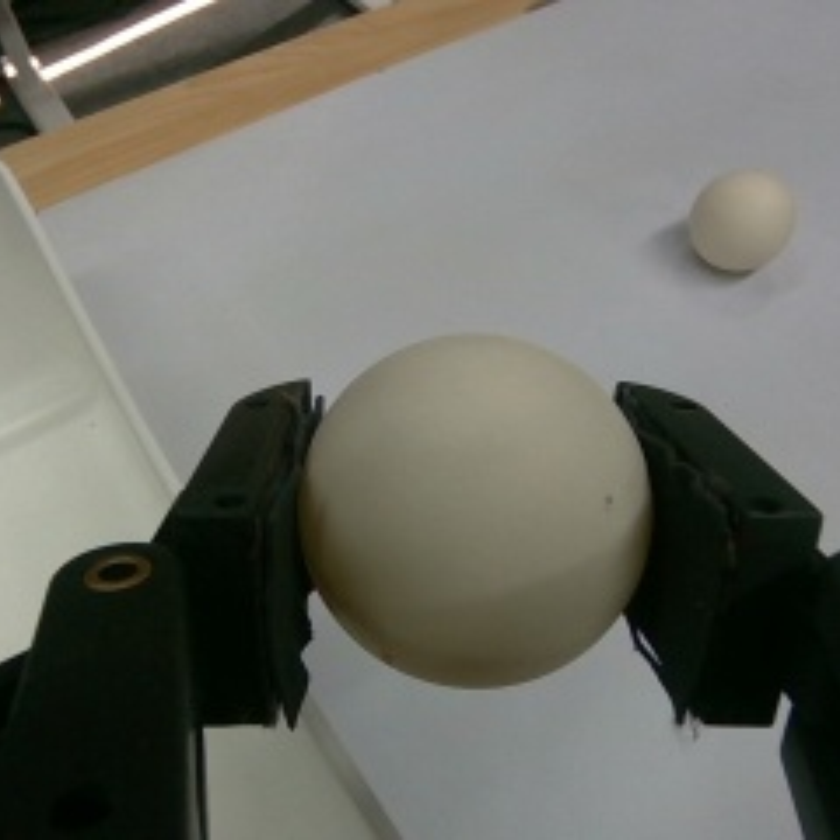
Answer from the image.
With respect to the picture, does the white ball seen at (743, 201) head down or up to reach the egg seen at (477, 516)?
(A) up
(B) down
B
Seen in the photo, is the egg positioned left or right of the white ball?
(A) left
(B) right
A
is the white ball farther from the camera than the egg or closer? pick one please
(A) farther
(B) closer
A
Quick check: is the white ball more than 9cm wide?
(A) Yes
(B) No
B
